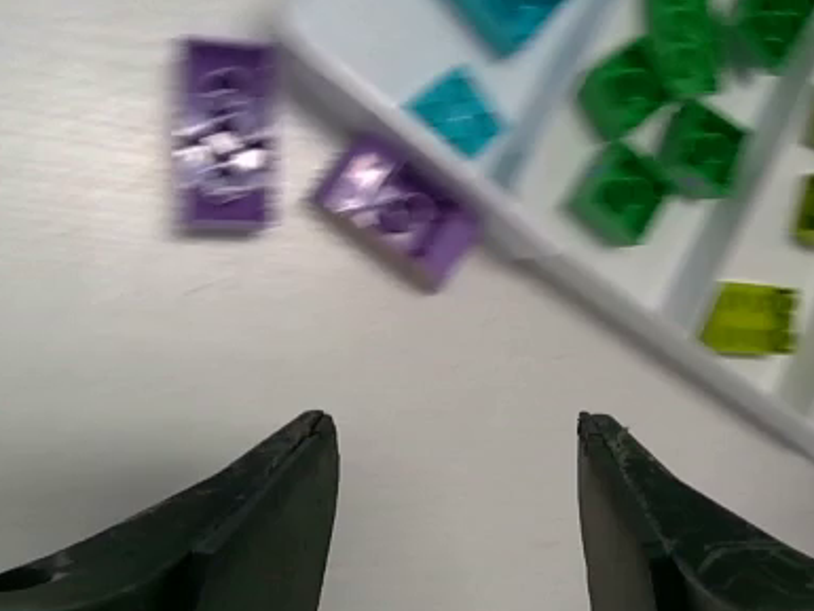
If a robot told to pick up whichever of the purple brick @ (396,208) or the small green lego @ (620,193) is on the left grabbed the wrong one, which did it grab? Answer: the small green lego
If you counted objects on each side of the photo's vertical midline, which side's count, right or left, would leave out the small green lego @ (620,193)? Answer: left
